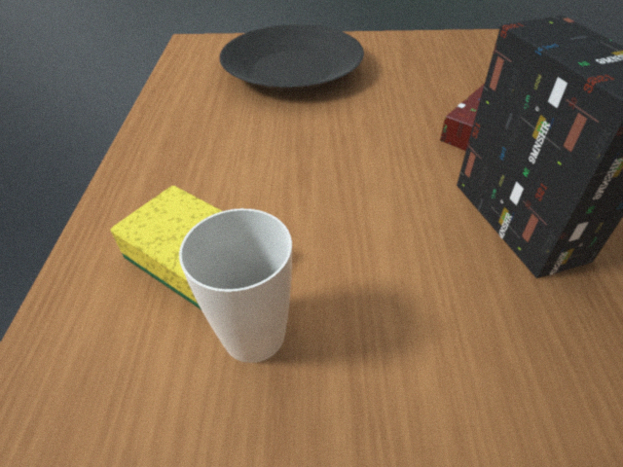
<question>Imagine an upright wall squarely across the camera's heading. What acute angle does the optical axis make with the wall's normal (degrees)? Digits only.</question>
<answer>46</answer>
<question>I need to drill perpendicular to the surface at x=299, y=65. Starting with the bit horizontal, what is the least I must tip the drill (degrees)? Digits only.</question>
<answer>90</answer>
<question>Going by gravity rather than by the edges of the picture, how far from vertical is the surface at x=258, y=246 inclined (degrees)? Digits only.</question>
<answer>5</answer>
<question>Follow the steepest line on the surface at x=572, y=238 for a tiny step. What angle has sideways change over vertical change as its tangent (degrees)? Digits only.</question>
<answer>0</answer>
